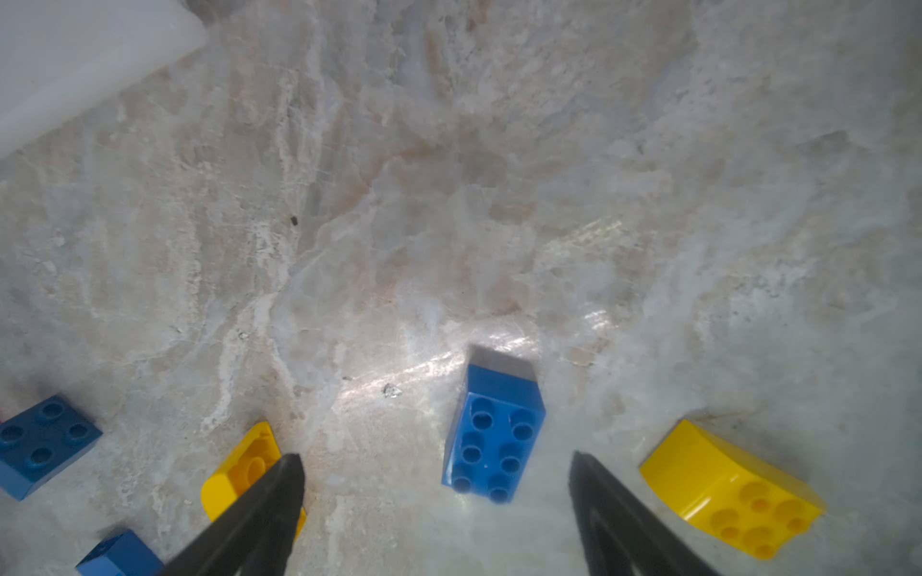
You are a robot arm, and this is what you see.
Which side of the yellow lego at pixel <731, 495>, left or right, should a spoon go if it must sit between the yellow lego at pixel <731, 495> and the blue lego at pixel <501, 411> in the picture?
left
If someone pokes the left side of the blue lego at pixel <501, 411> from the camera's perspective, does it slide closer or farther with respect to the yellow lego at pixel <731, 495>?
closer
